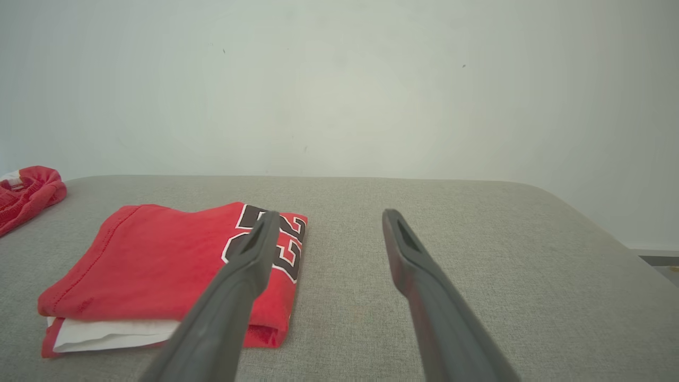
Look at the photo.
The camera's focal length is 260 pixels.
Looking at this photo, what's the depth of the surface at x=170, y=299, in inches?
I'd estimate 7.5in.
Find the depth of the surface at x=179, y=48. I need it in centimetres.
It's about 60.3cm away.
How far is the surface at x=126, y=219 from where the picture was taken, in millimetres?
It's about 257mm away.
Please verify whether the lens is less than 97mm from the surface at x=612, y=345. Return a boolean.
False
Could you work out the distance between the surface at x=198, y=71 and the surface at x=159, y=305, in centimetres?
Roughly 60.4cm.
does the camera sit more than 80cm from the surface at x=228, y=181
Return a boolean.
False
